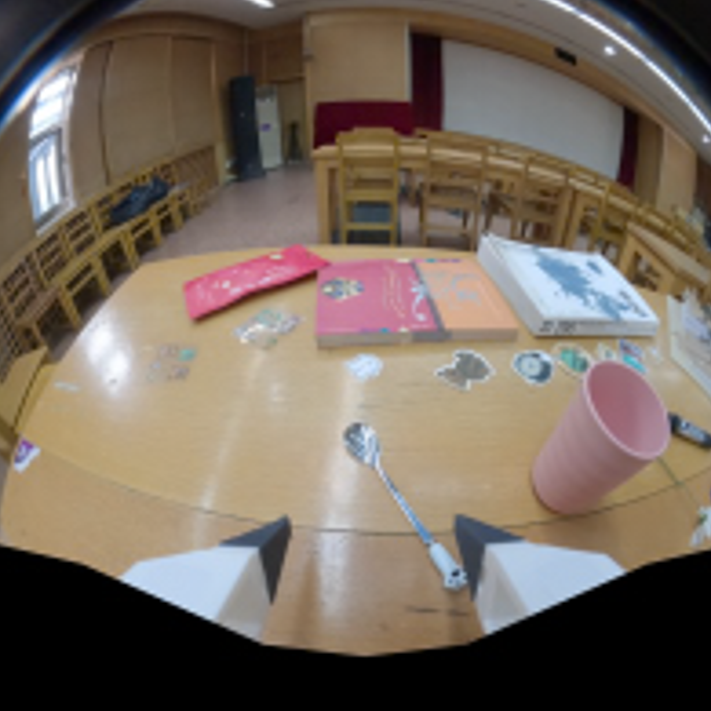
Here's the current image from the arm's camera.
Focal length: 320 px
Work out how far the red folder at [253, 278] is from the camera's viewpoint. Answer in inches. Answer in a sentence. The depth of the red folder at [253, 278] is 17.2 in.
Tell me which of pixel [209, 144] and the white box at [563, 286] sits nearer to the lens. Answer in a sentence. Pixel [209, 144] and the white box at [563, 286] differ in depth, and the closer of them is the white box at [563, 286].
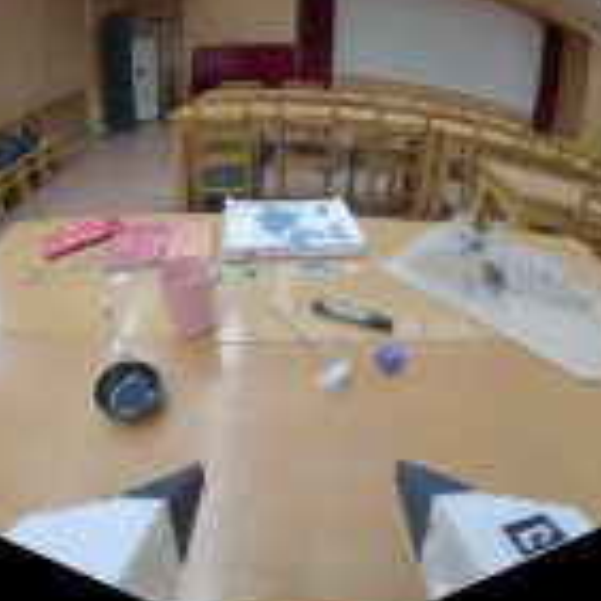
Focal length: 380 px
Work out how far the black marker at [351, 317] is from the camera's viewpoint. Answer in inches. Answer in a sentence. The depth of the black marker at [351, 317] is 23.0 in.
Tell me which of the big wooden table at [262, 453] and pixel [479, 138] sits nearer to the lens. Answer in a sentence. The big wooden table at [262, 453] and pixel [479, 138] differ in depth, and the closer of them is the big wooden table at [262, 453].
